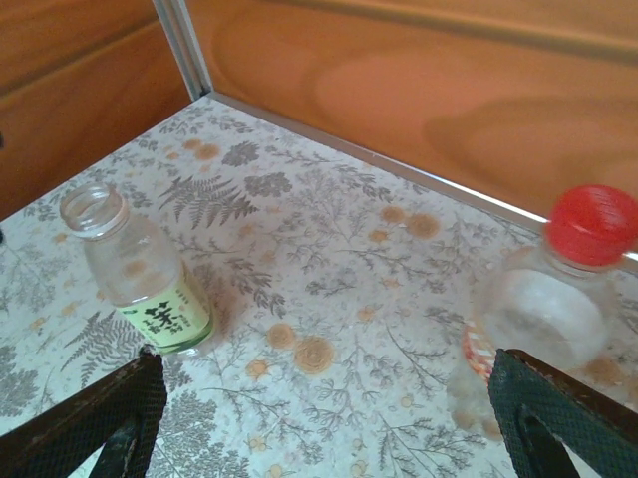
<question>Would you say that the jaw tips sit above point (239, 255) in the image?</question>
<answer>no</answer>
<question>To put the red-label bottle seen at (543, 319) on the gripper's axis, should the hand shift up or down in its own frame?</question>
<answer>down</answer>
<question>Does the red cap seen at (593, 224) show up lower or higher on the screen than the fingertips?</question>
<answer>higher</answer>
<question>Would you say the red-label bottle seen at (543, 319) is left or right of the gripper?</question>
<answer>right</answer>
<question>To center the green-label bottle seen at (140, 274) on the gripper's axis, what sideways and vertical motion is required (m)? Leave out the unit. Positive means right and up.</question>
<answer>(-0.137, -0.079)</answer>
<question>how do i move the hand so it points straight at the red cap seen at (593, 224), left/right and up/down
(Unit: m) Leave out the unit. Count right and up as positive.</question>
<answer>(+0.100, +0.013)</answer>
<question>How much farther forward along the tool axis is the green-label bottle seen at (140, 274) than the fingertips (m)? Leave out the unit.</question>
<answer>0.174</answer>
